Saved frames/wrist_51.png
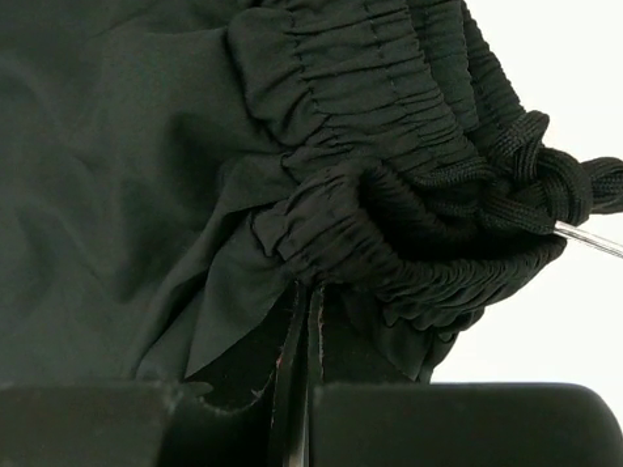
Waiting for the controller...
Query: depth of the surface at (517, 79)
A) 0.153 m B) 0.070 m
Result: A)
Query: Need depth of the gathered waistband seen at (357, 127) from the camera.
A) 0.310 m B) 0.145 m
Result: B)
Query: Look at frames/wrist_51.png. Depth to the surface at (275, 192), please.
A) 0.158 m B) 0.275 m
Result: A)
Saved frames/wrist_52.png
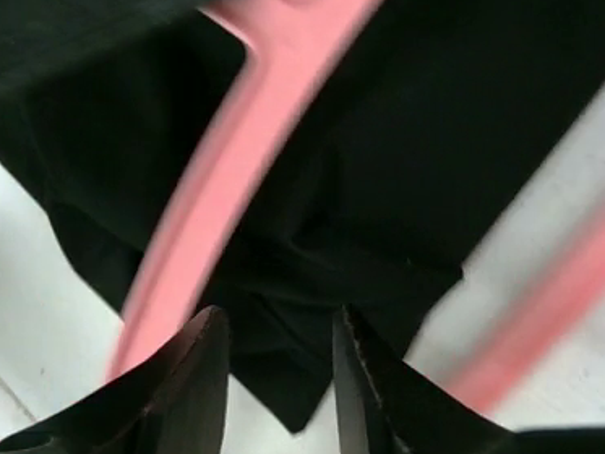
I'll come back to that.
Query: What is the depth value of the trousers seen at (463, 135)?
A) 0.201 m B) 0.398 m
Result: A)
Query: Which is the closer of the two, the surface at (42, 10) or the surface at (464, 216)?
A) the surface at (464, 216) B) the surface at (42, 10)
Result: B)
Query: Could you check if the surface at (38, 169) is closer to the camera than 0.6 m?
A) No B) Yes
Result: B)
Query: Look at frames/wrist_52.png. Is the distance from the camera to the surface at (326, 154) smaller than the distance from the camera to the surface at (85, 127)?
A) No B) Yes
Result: B)
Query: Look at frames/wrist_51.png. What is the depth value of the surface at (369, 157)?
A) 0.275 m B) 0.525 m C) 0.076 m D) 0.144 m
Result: D)
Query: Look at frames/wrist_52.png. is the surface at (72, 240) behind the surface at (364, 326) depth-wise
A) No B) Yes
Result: B)
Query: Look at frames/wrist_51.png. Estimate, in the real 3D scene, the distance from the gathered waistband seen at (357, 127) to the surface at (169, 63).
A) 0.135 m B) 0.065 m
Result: B)
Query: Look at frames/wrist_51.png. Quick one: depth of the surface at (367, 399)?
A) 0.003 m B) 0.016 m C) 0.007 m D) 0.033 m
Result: D)
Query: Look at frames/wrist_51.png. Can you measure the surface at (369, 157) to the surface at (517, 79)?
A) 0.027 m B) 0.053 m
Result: B)
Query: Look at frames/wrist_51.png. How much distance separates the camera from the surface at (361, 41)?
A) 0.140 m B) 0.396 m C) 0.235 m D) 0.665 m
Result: A)
